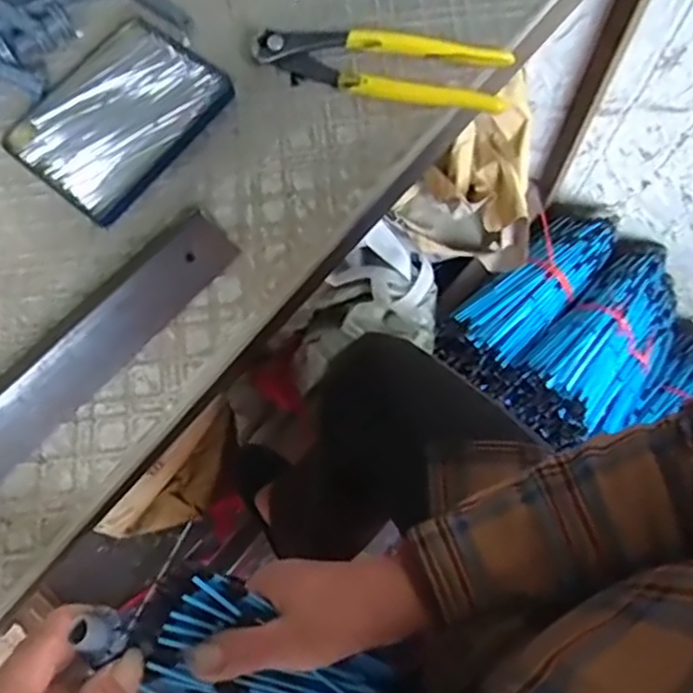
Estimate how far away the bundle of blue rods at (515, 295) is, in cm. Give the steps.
Edge pixels: (452, 366), (603, 219)
Actual size across the view ≈ 33.1 cm
Size in pixels = √((603 - 452)² + (366 - 219)²) = 211 px
Focal length ≈ 680 px
Depth = focal length · actual size / size in pixels = 680 · 33.1 / 211 = 106.7 cm
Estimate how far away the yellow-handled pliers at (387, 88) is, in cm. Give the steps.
Edge pixels: (257, 62), (506, 100)
Actual size across the view ≈ 16.4 cm
Size in pixels = √((506 - 257)² + (100 - 62)²) = 252 px
Depth = focal length · actual size / size in pixels = 680 · 16.4 / 252 = 44.3 cm
